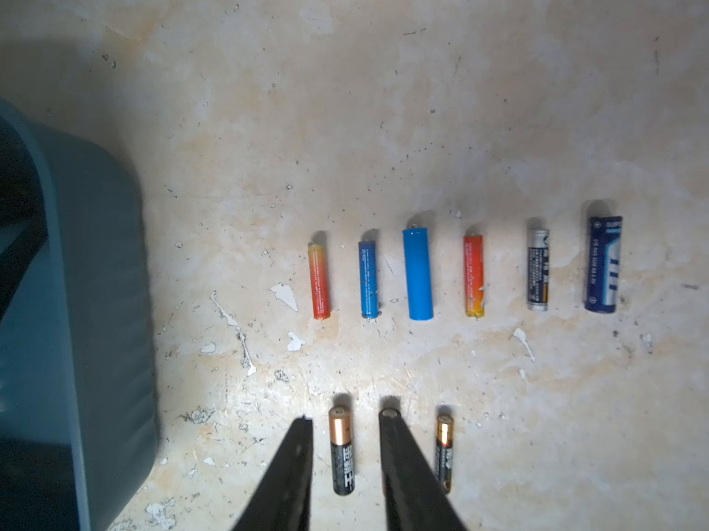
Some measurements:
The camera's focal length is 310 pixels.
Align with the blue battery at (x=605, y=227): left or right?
Hmm, right.
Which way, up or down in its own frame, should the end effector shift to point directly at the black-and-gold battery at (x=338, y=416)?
Move the gripper down.
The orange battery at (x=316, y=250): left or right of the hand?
I'd say left.
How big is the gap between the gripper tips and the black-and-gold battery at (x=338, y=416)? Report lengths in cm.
Around 10.1 cm, I'd say.
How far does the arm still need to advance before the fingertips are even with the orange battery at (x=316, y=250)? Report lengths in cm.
It's 10.2 cm.
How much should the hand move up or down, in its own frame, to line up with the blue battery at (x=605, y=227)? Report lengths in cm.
The gripper should go 3.1 cm up.
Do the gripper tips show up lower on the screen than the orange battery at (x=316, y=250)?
Yes.
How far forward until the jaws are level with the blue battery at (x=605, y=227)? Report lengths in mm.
88 mm more.
